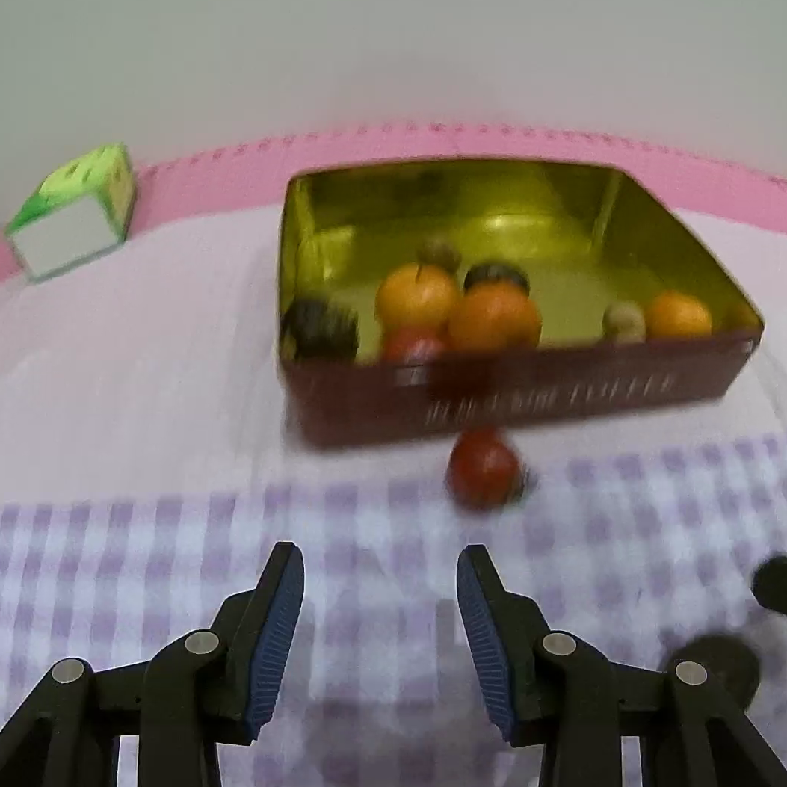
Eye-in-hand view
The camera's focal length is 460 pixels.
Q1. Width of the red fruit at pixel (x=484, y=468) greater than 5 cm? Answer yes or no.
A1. No

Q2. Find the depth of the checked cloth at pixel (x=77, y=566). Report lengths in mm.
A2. About 169 mm.

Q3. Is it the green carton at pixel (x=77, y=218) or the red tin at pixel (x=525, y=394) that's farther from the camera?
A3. The green carton is farther.

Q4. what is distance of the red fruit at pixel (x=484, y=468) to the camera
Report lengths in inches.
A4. Approximately 6.4 in.

